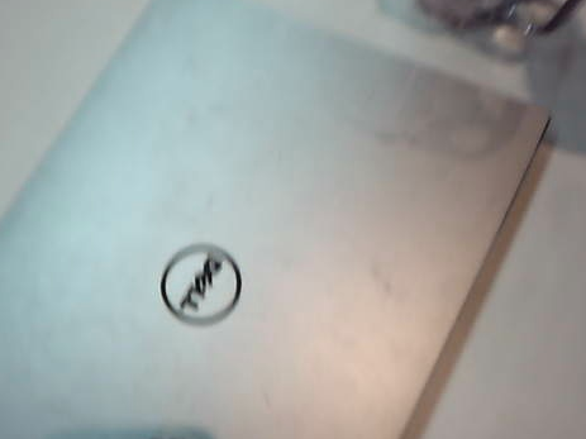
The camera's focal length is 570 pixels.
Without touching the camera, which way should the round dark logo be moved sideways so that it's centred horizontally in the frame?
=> Right.
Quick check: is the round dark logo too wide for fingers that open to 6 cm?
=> No.
